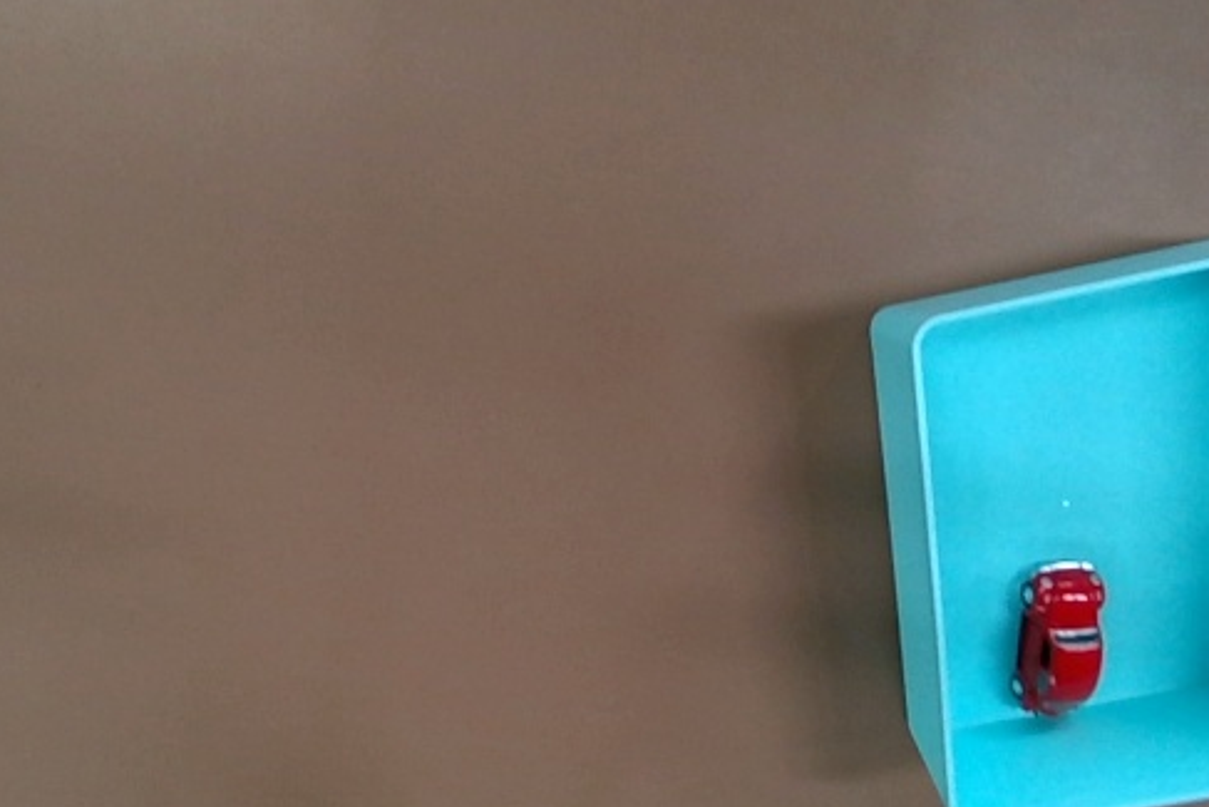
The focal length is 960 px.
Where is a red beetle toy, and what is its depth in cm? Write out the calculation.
Position in the image: (1056, 654)
Edges: (1052, 717), (1069, 561)
Apparent size = √((1069 - 1052)² + (717 - 561)²) = 157 px
Actual size ≈ 10.3 cm
Depth = focal length · actual size / apparent size = 960 · 10.3 / 157 = 63.0 cm
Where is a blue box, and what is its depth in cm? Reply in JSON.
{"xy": [1123, 413], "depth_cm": 59.5}
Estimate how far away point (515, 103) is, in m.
0.540
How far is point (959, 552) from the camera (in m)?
0.625
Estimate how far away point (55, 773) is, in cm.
68.9
